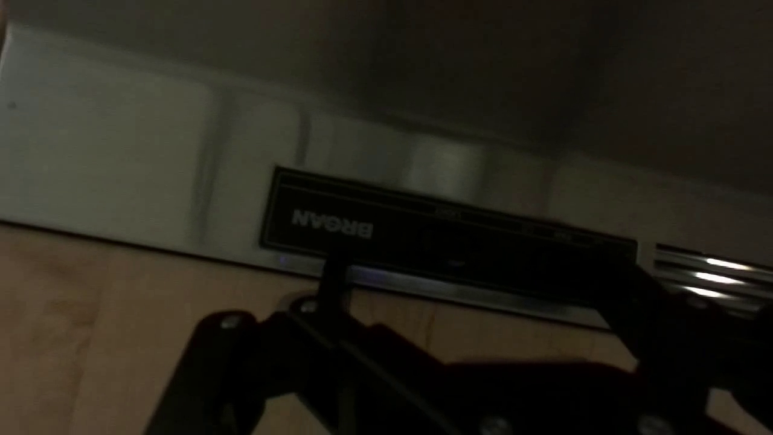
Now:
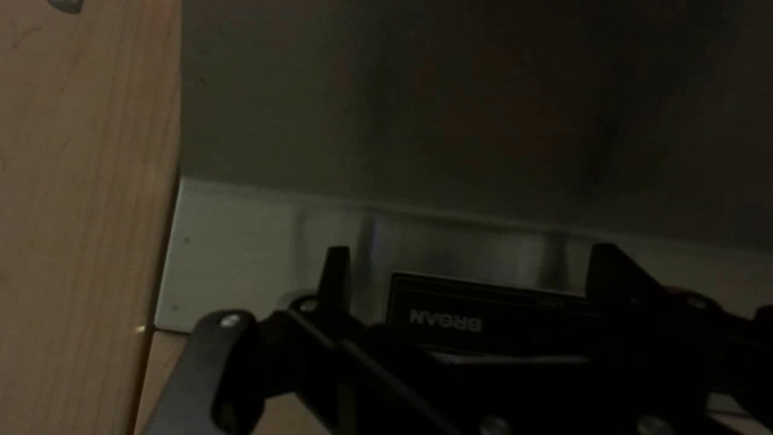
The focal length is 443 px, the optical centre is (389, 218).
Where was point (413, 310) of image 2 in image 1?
[297, 211]
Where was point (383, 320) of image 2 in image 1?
[260, 219]
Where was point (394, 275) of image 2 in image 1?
[277, 170]
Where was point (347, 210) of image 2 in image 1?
[227, 89]
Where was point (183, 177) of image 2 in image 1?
[13, 21]
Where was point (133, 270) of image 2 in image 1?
out of view
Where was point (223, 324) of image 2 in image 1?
on the gripper
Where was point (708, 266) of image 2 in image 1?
[607, 186]
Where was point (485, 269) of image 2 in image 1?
[382, 171]
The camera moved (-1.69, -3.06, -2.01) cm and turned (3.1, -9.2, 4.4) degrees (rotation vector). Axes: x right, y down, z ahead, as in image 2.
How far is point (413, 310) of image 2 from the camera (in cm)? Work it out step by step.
Match in image 1: (297, 211)
Lens distortion: small
With the camera's turn undone = (297, 211) rotated by (-3.1, 9.2, -4.4) degrees = (370, 239)
Shift in y = 239 - 310 = -71 px
Pixels from centre = 239 - 218 = 21 px
Depth = (focal length * move down - pixels from centre * move ahead) / shift = (443 * (-3.06) - 21 * (-2.01)) / (-71) = (-1355.58 - (-42.21)) / (-71) = -1313.37 / (-71) = 18.5 cm
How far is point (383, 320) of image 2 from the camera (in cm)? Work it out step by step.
Match in image 1: (260, 219)
Lens distortion: small
With the camera's turn undone = (260, 219) rotated by (-3.1, 9.2, -4.4) degrees = (335, 250)
Shift in y = 250 - 320 = -70 px
Pixels from centre = 250 - 218 = 32 px
Depth = (focal length * move down - pixels from centre * move ahead) / shift = (443 * (-3.06) - 32 * (-2.01)) / (-70) = (-1355.58 - (-64.32)) / (-70) = -1291.26 / (-70) = 18.4 cm
